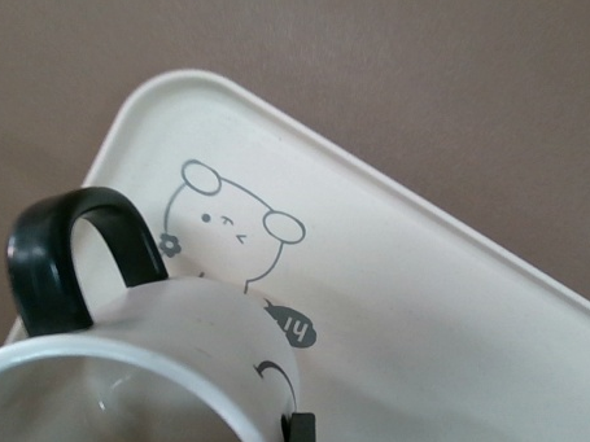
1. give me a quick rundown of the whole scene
A white mug with a black handle is at the lower left, over a pale off-white tray. The tray has a grey line drawing of a cartoon animal and a speech bubble saying "hi". It sits on a plain brownish-grey surface.
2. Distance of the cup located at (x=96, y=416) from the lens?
~196 mm
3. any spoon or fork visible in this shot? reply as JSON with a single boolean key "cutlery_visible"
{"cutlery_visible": false}
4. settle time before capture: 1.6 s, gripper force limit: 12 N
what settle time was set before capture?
The settle time before capture was set to 1.6 s.
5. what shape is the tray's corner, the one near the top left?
The corner is rounded.
